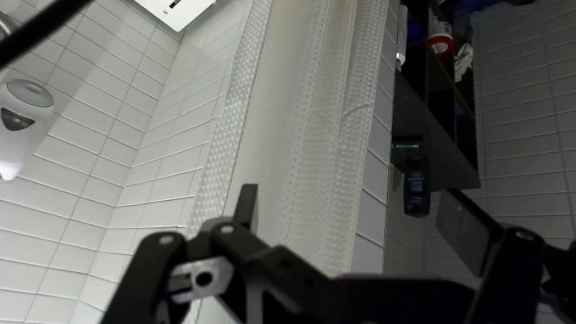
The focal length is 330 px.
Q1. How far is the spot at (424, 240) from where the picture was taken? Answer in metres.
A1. 2.177 m

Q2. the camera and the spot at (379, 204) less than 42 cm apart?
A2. No

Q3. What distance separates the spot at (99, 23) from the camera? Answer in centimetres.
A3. 97.1 cm

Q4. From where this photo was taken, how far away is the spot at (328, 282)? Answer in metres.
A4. 0.082 m

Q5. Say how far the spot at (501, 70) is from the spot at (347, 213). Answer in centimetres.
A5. 217.9 cm

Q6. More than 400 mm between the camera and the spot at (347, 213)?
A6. Yes

